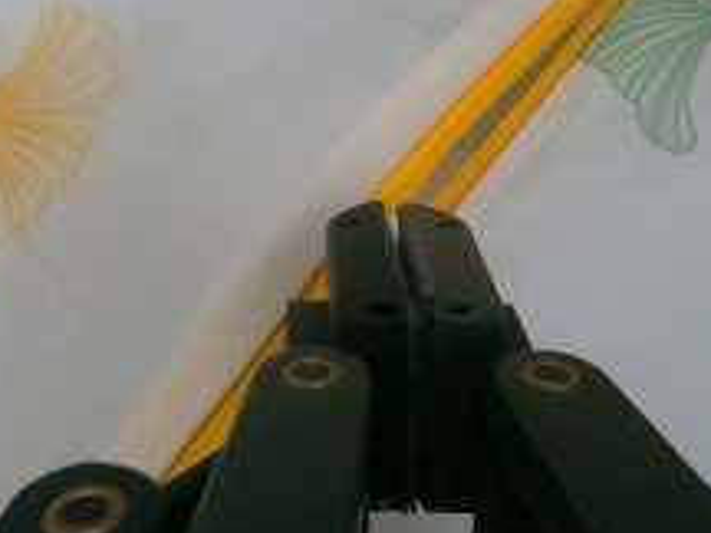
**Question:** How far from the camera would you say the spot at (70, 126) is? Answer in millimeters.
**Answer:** 140 millimeters

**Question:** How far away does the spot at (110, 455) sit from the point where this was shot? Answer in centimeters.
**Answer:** 11.8 centimeters

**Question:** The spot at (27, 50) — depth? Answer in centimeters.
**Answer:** 14.5 centimeters

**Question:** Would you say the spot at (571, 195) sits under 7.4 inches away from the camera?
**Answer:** yes

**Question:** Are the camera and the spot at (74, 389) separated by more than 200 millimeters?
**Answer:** no

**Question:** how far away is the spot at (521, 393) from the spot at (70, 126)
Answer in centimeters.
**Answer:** 10.7 centimeters

